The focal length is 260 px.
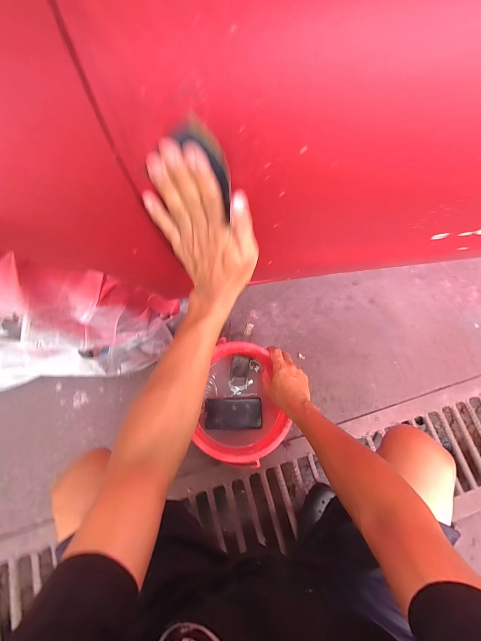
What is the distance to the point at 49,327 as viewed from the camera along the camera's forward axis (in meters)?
0.482

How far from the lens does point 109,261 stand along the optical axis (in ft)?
1.654

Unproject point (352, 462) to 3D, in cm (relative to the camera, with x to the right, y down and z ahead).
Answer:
(15.4, 19.5, 35.9)

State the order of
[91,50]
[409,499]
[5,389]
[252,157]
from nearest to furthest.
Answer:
[91,50]
[252,157]
[409,499]
[5,389]

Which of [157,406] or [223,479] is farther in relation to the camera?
[223,479]

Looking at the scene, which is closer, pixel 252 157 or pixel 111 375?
pixel 252 157

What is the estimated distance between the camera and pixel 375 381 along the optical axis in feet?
2.687

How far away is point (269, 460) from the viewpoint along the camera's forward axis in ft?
2.394

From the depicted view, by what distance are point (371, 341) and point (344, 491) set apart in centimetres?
61.0

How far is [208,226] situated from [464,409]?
3.230 feet

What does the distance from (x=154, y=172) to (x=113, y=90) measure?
0.065m

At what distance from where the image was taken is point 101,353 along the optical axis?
0.703m

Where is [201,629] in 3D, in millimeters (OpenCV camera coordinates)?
(-35, 276, 234)

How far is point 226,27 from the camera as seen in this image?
179 millimetres

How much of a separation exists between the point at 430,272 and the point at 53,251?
1.130 metres

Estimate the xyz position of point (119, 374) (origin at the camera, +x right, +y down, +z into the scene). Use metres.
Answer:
(-0.354, 0.159, 0.764)

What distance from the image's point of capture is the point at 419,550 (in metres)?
0.242

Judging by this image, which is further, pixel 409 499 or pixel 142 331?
pixel 142 331

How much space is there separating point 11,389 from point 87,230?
1.910 feet

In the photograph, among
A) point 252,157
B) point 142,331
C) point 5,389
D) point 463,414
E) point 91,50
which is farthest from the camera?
point 463,414

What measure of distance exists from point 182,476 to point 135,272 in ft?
1.772

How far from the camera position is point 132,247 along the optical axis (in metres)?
0.530

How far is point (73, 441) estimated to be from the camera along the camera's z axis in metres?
0.701
